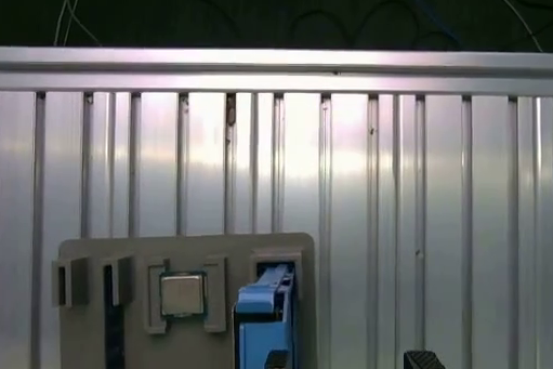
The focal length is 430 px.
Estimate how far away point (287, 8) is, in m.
1.21
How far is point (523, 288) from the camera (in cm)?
36.1
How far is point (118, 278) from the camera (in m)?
0.33
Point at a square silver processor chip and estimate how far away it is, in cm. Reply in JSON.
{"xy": [182, 289], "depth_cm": 33.4}
